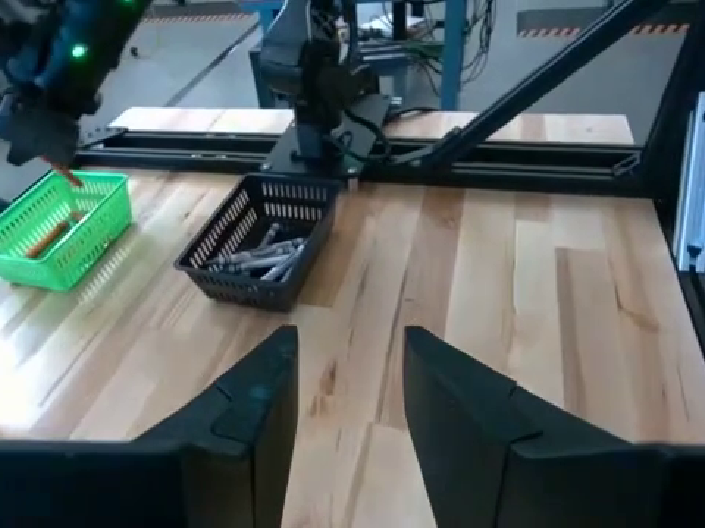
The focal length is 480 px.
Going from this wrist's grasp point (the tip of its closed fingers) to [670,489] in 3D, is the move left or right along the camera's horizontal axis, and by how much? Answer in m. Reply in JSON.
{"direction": "right", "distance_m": 0.025}

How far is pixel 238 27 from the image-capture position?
3946 millimetres

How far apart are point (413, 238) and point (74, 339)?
1.126ft

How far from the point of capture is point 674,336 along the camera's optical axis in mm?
384

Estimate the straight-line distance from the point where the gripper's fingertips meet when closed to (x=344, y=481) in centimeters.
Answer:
24.0

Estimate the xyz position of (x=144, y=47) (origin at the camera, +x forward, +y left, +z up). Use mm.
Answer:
(3847, 1746, 1819)

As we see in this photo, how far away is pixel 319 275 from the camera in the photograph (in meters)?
0.462

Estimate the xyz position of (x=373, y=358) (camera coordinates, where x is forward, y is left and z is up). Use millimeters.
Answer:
(386, -16, -76)

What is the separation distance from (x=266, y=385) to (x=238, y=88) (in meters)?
3.221

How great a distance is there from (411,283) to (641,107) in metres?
2.454

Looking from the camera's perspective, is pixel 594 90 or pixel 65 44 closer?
pixel 65 44

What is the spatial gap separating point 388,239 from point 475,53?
2.502 meters

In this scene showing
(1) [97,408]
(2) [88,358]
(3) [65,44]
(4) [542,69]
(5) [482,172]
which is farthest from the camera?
(5) [482,172]

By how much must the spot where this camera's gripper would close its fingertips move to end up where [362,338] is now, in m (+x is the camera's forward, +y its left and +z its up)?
(0.294, -0.007, -0.043)

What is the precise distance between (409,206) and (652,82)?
2642 millimetres

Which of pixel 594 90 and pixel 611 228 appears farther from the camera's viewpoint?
pixel 594 90

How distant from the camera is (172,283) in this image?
0.469m

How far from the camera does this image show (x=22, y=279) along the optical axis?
0.464 m

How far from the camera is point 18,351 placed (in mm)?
416

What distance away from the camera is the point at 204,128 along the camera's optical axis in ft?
2.325

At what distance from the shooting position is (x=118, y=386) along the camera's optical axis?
0.381 metres

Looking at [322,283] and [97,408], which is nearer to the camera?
[97,408]

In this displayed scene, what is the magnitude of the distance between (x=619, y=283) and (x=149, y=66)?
12.533ft

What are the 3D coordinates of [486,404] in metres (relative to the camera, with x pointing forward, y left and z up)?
(0.070, -0.019, -0.020)

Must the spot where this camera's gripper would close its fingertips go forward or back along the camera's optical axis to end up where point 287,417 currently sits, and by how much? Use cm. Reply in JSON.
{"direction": "back", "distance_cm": 3.2}

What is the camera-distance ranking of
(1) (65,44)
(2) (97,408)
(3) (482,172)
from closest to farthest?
(1) (65,44)
(2) (97,408)
(3) (482,172)

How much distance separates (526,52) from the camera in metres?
3.016
